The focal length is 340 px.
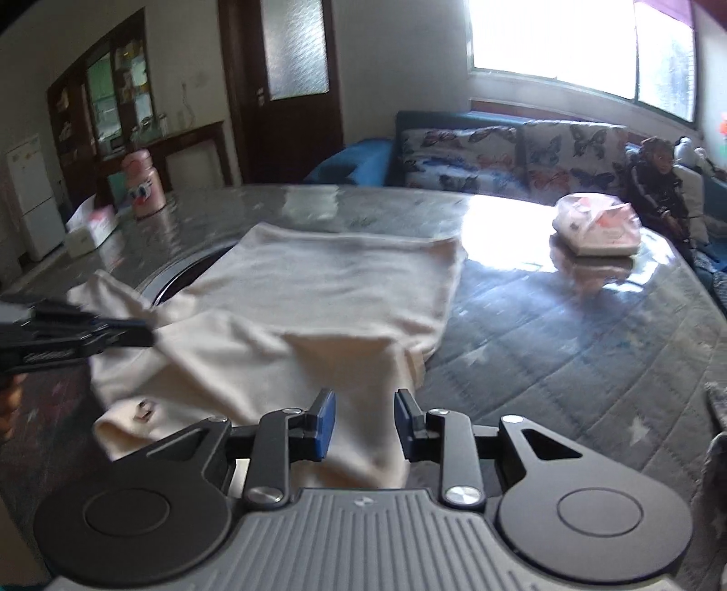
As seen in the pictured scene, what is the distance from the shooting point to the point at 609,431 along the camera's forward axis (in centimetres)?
17.7

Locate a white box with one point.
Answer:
(91,230)

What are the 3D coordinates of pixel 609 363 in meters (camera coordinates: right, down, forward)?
(0.206, 0.040, 0.225)

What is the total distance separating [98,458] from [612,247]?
58.9 centimetres

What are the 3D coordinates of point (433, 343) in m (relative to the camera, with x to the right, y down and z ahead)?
(0.053, 0.021, 0.250)

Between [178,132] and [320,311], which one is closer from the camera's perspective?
[320,311]

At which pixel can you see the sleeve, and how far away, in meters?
[355, 364], 0.218 meters

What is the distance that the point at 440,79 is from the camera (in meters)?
1.567

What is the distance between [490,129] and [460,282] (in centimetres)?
158.8

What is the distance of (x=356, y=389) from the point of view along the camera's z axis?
0.640 feet

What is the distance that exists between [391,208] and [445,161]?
1.279 meters

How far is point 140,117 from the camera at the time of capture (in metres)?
2.313

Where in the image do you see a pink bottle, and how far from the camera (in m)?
(142, 186), 0.596 m

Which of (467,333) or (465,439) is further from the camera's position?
(467,333)

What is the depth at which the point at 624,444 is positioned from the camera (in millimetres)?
166

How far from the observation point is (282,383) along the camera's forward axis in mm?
227

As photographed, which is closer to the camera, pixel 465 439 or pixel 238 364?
pixel 465 439

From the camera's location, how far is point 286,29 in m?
1.776

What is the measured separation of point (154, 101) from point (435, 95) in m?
2.296

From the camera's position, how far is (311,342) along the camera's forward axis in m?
0.241
